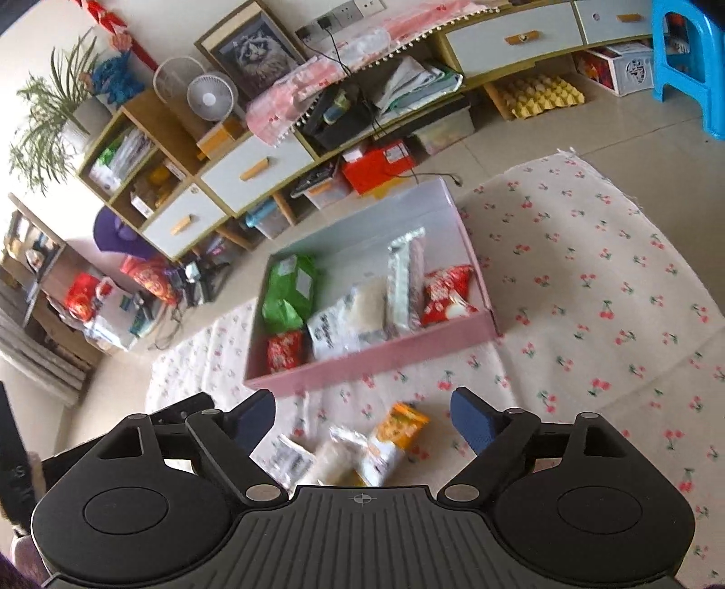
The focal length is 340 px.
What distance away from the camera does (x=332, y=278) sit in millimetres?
420

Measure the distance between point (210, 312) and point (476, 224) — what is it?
1161 millimetres

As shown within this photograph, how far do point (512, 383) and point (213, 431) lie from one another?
0.227 m

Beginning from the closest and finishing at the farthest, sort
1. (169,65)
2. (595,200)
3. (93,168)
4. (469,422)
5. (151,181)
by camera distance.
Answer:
1. (469,422)
2. (595,200)
3. (169,65)
4. (93,168)
5. (151,181)

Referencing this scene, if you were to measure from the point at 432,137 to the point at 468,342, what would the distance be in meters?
0.951

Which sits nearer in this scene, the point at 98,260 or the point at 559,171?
the point at 559,171

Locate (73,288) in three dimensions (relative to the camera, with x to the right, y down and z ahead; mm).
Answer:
(-1578, -129, 1329)

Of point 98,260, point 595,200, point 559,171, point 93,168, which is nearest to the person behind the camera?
point 595,200

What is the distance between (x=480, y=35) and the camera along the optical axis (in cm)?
68.7

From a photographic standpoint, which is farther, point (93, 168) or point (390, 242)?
point (93, 168)

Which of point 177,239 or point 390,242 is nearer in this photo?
point 390,242

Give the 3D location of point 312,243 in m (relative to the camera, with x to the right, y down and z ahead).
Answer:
(-0.067, -0.090, 0.431)

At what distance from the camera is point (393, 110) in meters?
0.886

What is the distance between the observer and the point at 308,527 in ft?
0.157

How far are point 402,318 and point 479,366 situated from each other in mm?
77

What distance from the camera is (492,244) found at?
1.068 ft

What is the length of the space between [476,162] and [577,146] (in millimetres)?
323

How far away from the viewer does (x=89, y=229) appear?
1.325m

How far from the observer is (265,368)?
1.181 feet

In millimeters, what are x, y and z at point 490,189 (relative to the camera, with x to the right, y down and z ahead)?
(151, -147, 366)

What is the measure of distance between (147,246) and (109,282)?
490 mm

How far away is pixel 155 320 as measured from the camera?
1.542 metres

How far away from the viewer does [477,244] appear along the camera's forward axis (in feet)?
1.101
